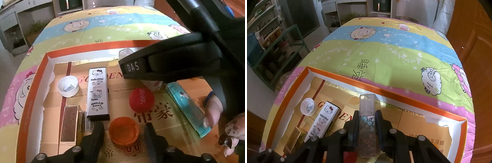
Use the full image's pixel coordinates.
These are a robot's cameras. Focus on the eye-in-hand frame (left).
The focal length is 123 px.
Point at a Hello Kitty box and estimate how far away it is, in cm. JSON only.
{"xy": [97, 93], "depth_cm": 14.4}
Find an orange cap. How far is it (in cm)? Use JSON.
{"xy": [123, 134], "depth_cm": 11.9}
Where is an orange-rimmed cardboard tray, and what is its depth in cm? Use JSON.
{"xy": [42, 69], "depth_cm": 15.5}
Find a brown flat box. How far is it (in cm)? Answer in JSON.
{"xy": [69, 126], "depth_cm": 10.9}
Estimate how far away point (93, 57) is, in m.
0.20
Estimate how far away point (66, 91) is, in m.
0.15
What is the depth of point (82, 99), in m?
0.15
